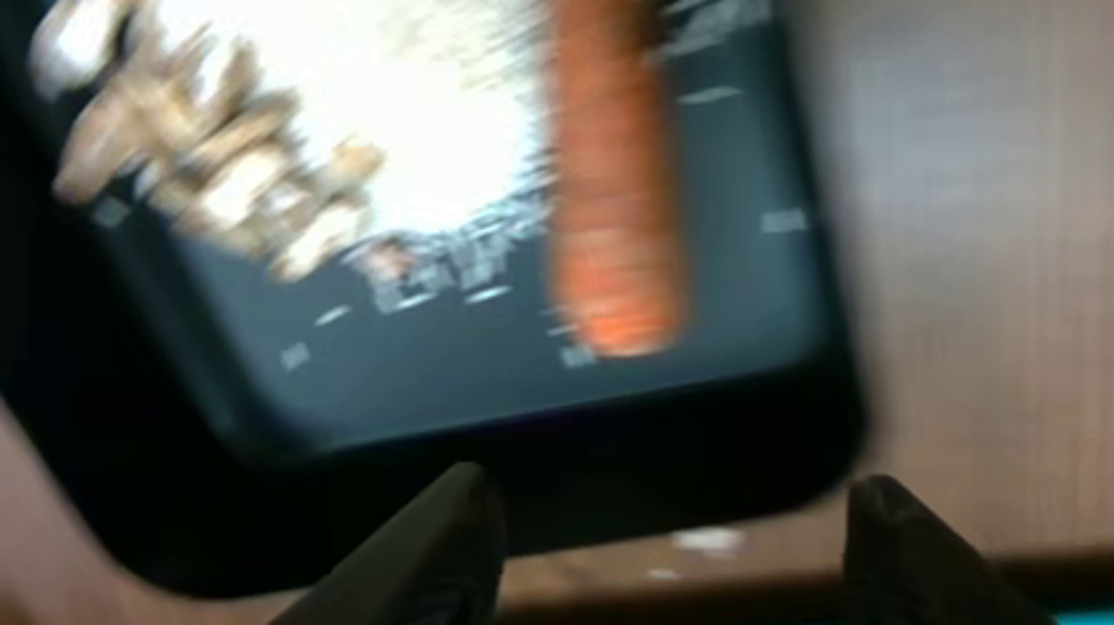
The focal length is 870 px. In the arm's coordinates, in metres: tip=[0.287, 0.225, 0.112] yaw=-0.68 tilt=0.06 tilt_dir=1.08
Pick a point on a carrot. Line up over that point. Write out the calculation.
Carrot: at (615, 209)
Where the gripper would land: (679, 194)
Gap right in the picture ≈ -0.014 m
Gap up in the picture ≈ -0.001 m
Picture right, in the arm's axes = (cos(yaw), sin(yaw)) = (cos(-0.68), sin(-0.68)) = (0.778, -0.629)
Picture up, in the arm's axes = (-sin(yaw), cos(yaw)) = (0.629, 0.778)
Move = gap right · picture right + gap up · picture up = -0.014 · (0.778, -0.629) + (-0.001) · (0.629, 0.778) = (-0.012, 0.008) m
New position = tip + move = (0.287, 0.225) + (-0.012, 0.008) = (0.275, 0.233) m
Distance to move = √((-0.012)² + 0.008²) = 0.014 m
Lined up to begin with (within 0.02 m)? 0.014 < 0.02, so yes
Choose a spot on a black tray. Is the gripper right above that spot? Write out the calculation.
Black tray: at (241, 426)
Where the gripper would land: (679, 194)
Gap right in the picture ≈ -0.120 m
Gap up in the picture ≈ -0.081 m
Picture right, in the arm's axes = (cos(yaw), sin(yaw)) = (cos(-0.68), sin(-0.68)) = (0.778, -0.629)
Picture up, in the arm's axes = (-sin(yaw), cos(yaw)) = (0.629, 0.778)
Move = gap right · picture right + gap up · picture up = -0.120 · (0.778, -0.629) + (-0.081) · (0.629, 0.778) = (-0.144, 0.012) m
New position = tip + move = (0.287, 0.225) + (-0.144, 0.012) = (0.143, 0.237) m
Distance to move = √((-0.144)² + 0.012²) = 0.144 m
Lined up (within 0.02 m)? 0.144 ≥ 0.02, so no
